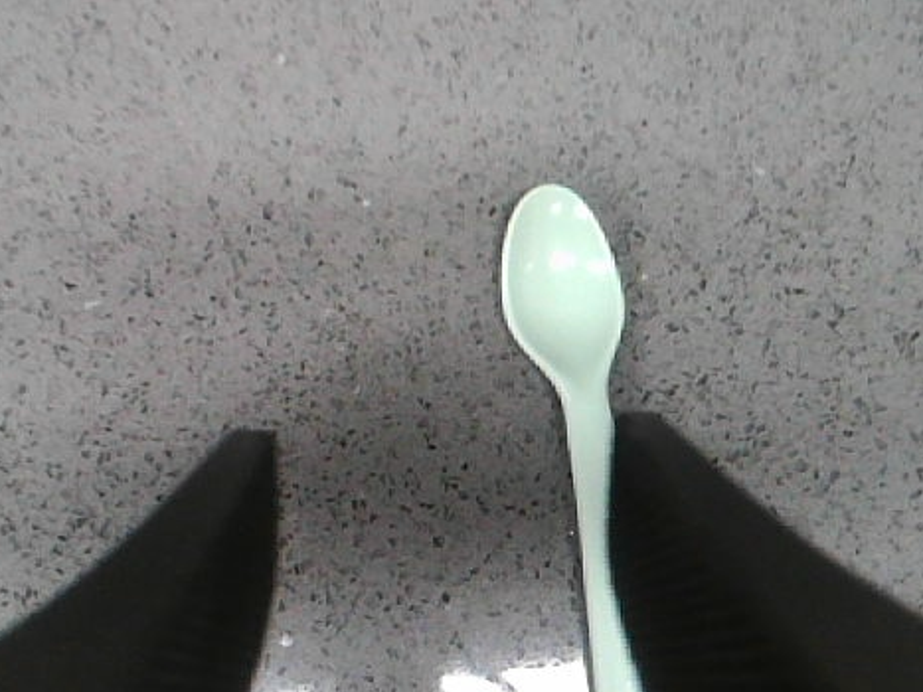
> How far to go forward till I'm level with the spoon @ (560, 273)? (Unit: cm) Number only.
13.8
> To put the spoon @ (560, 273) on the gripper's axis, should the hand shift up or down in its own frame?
down
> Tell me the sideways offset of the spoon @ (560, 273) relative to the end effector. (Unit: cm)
right by 3.5
